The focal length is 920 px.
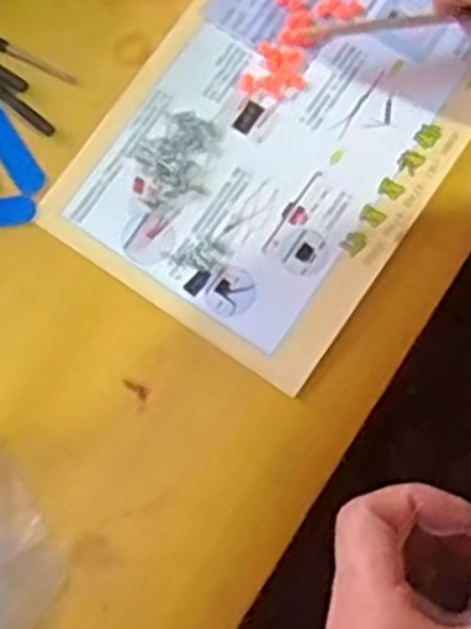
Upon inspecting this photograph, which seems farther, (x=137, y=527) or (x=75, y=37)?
(x=75, y=37)

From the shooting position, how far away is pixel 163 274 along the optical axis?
1.288ft

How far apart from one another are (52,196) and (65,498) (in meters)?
0.129

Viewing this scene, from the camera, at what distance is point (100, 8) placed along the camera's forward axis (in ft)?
1.386

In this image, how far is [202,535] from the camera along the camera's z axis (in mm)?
375

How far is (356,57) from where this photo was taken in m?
0.402

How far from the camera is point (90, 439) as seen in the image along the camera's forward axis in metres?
0.383

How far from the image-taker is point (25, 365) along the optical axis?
15.43 inches

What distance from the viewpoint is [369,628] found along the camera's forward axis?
31.6 cm

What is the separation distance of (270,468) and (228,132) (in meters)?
0.145

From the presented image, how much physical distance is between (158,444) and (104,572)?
5.5cm

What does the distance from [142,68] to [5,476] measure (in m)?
0.186

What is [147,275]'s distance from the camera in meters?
0.393

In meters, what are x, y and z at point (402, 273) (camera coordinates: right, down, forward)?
(0.070, -0.017, 0.384)

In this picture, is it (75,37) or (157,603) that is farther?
(75,37)

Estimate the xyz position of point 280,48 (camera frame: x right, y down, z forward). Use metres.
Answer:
(0.020, -0.117, 0.406)

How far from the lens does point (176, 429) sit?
38.1cm

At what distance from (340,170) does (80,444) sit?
0.518ft

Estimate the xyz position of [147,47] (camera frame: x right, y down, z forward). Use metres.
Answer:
(-0.039, -0.120, 0.417)

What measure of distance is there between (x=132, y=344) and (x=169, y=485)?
6.0cm
